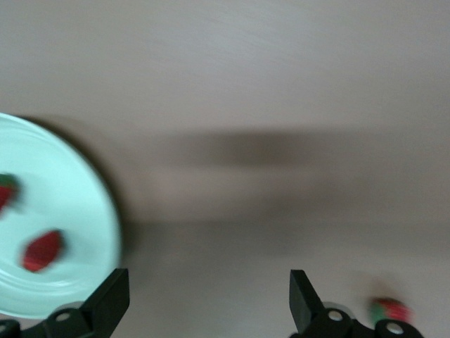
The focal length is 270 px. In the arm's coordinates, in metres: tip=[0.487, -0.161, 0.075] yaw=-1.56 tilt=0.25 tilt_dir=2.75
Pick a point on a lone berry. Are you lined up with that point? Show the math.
Lone berry: pixel (390, 310)
Going straight down, the gripper lands at: (224, 212)
Offset right in the picture ≈ 0.149 m
Offset up in the picture ≈ -0.090 m
Picture right, in the arm's axes = (cos(yaw), sin(yaw)) = (cos(-1.56), sin(-1.56)) = (0.011, -1.000)
Picture up, in the arm's axes = (-sin(yaw), cos(yaw)) = (1.000, 0.011)
Move = offset right × picture right + offset up × picture up = 0.149 × (0.011, -1.000) + (-0.090) × (1.000, 0.011) = (-0.088, -0.150) m
Goal = tip + move = (0.487, -0.161) + (-0.088, -0.150) = (0.399, -0.311) m
Length of the move = √((-0.088)² + (-0.150)²) = 0.174 m
Lined up (within 0.02 m)? 0.174 ≥ 0.02, so no
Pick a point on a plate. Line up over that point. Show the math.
Plate: pixel (69, 204)
Going straight down, the gripper lands at: (224, 212)
Offset right in the picture ≈ -0.144 m
Offset up in the picture ≈ 0.007 m
Picture right, in the arm's axes = (cos(yaw), sin(yaw)) = (cos(-1.56), sin(-1.56)) = (0.011, -1.000)
Picture up, in the arm's axes = (-sin(yaw), cos(yaw)) = (1.000, 0.011)
Move = offset right × picture right + offset up × picture up = -0.144 × (0.011, -1.000) + 0.007 × (1.000, 0.011) = (0.005, 0.144) m
Goal = tip + move = (0.487, -0.161) + (0.005, 0.144) = (0.492, -0.017) m
Length of the move = √(0.005² + 0.144²) = 0.144 m
Lined up already (within 0.02 m)? 0.144 ≥ 0.02, so no
